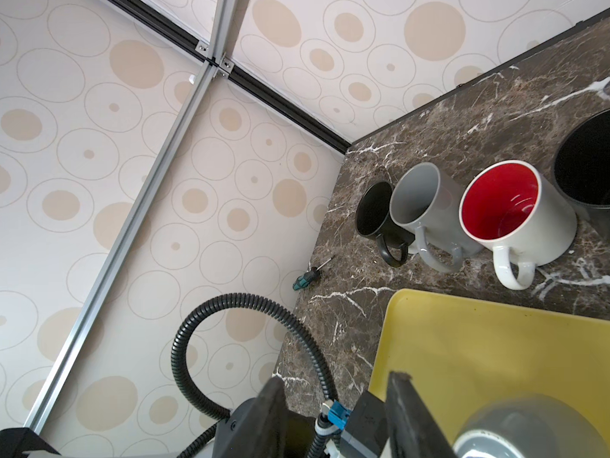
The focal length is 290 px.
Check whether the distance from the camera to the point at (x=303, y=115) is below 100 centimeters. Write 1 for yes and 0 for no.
1

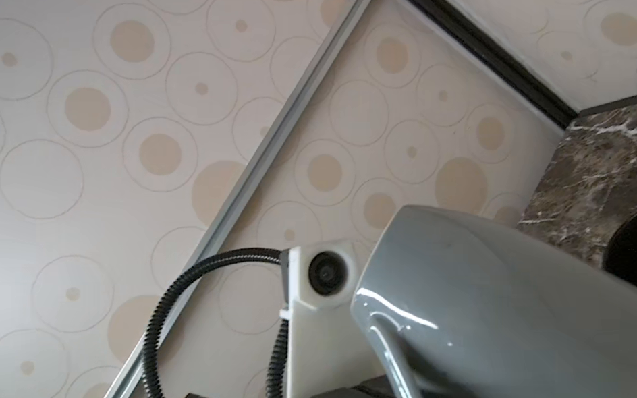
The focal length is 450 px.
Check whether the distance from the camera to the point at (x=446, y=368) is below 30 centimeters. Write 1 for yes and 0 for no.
1

